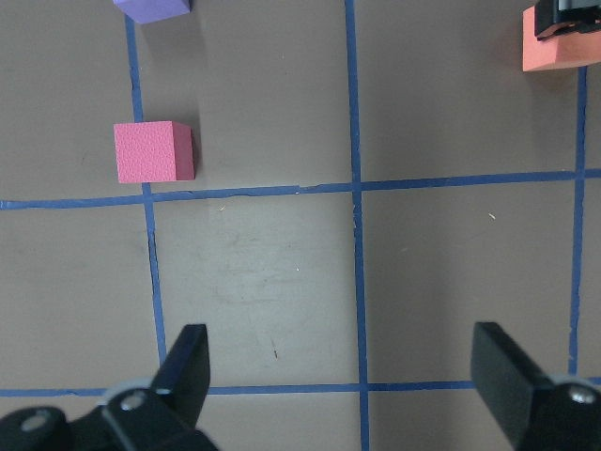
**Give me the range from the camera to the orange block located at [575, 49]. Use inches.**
15.7in

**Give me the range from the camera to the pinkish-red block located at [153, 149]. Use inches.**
17.4in

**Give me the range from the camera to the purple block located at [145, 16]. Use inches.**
18.3in

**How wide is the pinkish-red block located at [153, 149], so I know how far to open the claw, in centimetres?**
7.7cm

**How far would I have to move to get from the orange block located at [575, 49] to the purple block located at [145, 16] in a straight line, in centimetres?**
42.6cm

